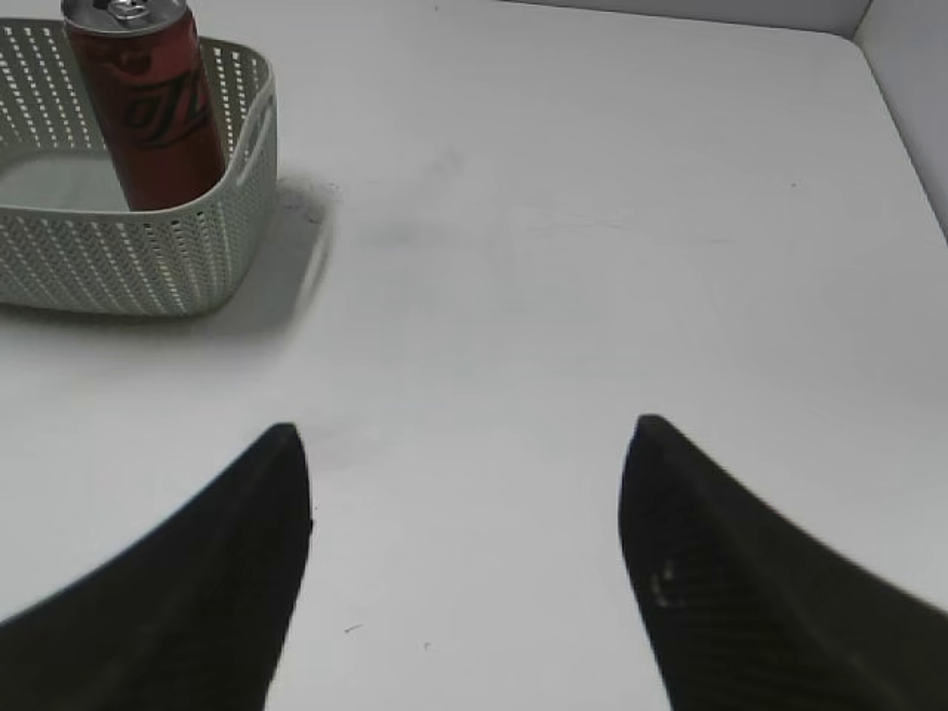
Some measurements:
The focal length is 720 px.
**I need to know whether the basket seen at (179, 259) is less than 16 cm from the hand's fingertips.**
No

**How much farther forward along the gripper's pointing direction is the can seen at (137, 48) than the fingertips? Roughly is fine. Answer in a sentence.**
Along where the gripper points, the separation between its tips and the can seen at (137, 48) is 9 in.

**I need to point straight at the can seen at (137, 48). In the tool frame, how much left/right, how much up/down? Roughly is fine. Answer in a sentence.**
It's 5 in to the left and 2 in up in the gripper's frame.

